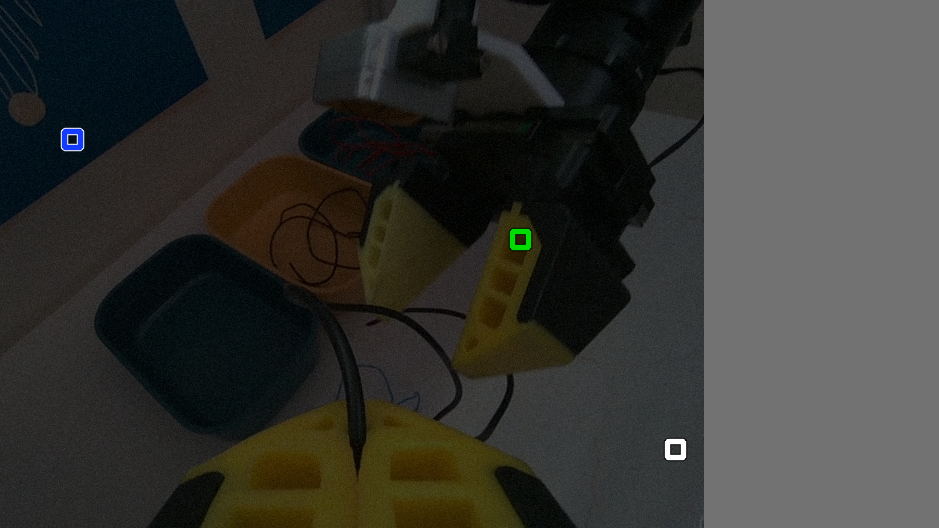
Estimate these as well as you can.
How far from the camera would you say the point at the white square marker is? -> 36.1 cm
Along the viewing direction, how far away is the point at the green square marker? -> 14.6 cm
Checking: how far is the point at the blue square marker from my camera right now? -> 52.1 cm
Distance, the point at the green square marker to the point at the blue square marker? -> 56.5 cm
